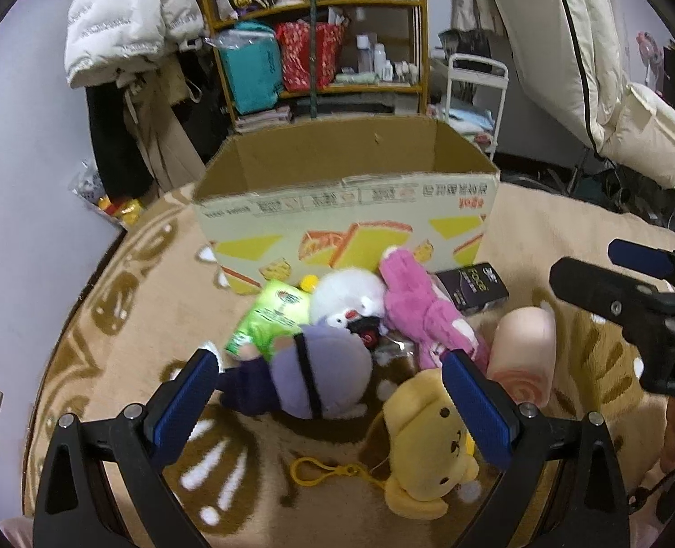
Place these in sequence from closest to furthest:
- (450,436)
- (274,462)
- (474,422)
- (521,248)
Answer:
(474,422) → (450,436) → (274,462) → (521,248)

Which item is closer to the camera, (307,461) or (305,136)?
(307,461)

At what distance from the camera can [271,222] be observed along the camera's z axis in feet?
0.645

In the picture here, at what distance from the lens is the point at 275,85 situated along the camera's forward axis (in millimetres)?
740

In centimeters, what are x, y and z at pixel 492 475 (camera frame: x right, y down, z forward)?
(11.9, 15.3, 14.4)

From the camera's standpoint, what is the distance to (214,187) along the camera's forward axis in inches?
8.66

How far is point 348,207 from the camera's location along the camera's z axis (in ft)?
0.633

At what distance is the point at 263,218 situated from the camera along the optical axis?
0.632 feet

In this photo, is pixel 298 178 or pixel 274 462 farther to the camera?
pixel 298 178

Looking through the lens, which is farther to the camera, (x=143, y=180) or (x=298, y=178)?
(x=143, y=180)

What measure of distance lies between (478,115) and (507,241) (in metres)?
0.714

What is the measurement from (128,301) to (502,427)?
1.239 ft

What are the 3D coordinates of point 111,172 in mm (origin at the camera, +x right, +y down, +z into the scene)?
(-765, -345, 659)

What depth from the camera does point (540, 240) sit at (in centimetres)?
28.5

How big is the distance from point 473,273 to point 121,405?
0.361 meters

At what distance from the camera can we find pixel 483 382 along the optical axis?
81mm

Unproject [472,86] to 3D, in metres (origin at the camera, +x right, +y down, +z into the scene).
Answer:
(0.508, -0.695, 0.765)

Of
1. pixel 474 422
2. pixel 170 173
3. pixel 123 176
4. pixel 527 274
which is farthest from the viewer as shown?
pixel 170 173

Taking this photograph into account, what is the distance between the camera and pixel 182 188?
46.0 cm

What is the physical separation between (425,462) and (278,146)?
0.320m

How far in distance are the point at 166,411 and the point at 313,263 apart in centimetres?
18.0

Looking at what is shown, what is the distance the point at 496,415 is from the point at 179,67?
3.725 feet

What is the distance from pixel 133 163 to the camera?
70.5cm
